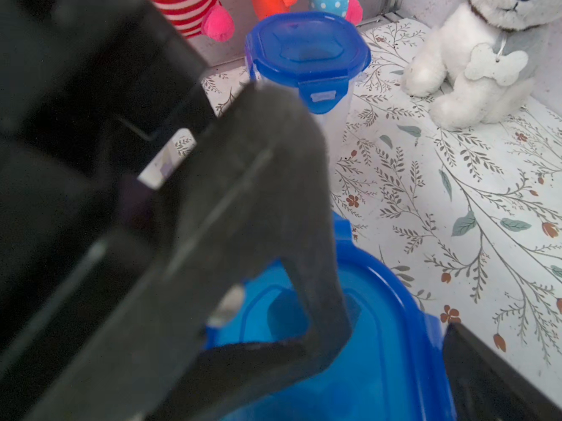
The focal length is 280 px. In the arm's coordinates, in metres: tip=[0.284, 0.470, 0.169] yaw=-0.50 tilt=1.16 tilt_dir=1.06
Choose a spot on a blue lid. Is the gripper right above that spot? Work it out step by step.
Blue lid: pixel (306, 50)
Going straight down, the gripper lands at: (300, 391)
Error right in the image ≈ -0.001 m
Error up in the image ≈ 0.167 m
Image right, in the arm's axes = (cos(yaw), sin(yaw)) = (cos(-0.50), sin(-0.50)) = (0.878, -0.479)
Image up, in the arm's axes = (-sin(yaw), cos(yaw)) = (0.479, 0.878)
Move = error right * image right + error up * image up = -0.001 * (0.878, -0.479) + 0.167 * (0.479, 0.878) = (0.079, 0.147) m
Goal = tip + move = (0.284, 0.470) + (0.079, 0.147) = (0.363, 0.617) m
Distance to move = sqrt(0.079^2 + 0.147^2) = 0.167 m
Lined up (within 0.02 m)? 0.167 >= 0.02, so no
